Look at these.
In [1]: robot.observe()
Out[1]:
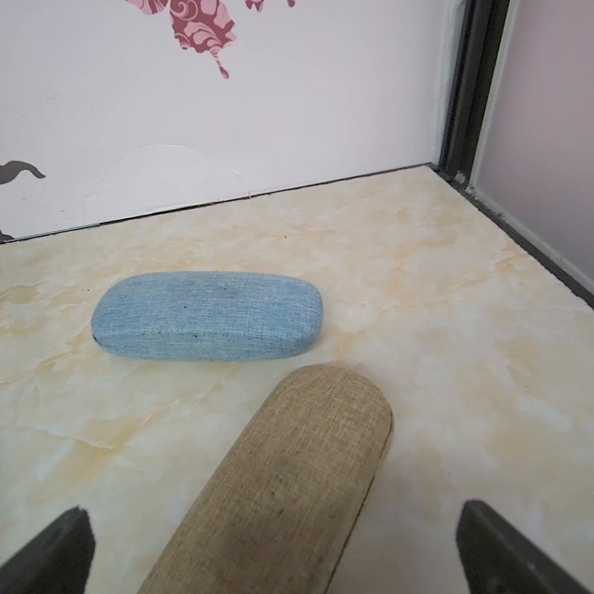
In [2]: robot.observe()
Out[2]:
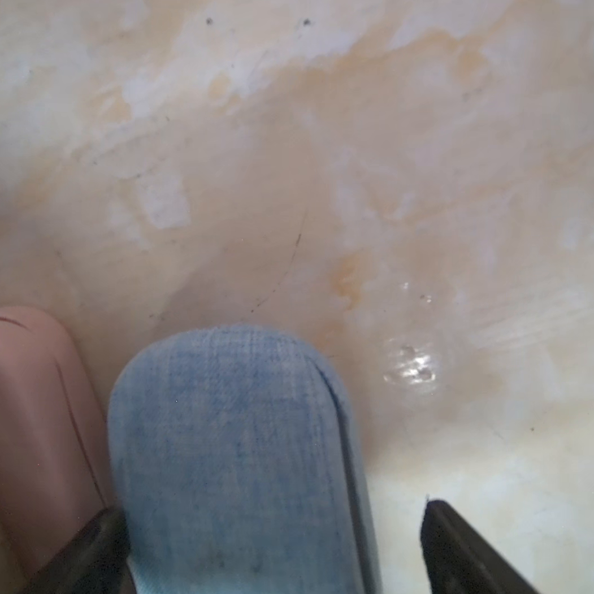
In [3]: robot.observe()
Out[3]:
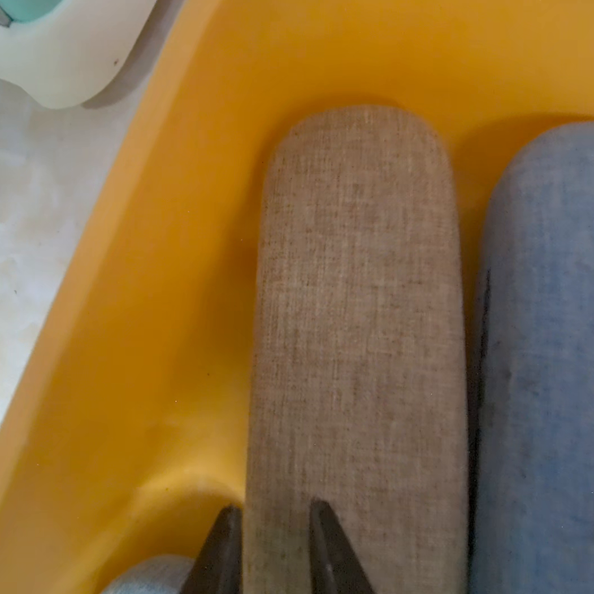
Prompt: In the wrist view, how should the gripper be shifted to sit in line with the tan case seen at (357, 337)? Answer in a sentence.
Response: The move is 2.0 cm right and 3.8 cm up.

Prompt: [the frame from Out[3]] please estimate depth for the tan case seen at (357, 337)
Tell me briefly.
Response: Around 10.2 cm.

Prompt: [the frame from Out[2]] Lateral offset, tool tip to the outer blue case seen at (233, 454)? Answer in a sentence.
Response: It's 1.1 cm left.

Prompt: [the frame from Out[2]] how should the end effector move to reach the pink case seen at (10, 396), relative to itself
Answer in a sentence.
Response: Move the gripper 6.3 cm left, 3.3 cm up and 0.8 cm forward.

